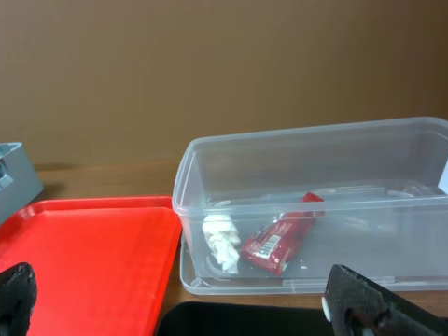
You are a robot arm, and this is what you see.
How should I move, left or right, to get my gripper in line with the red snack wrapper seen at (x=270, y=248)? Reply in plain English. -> Right!
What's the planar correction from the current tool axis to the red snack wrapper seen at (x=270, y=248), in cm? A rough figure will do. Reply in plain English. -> Go 8 cm to the right and 12 cm down.
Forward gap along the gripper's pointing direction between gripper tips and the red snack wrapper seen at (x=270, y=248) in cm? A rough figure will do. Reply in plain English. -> Approx. 16 cm.
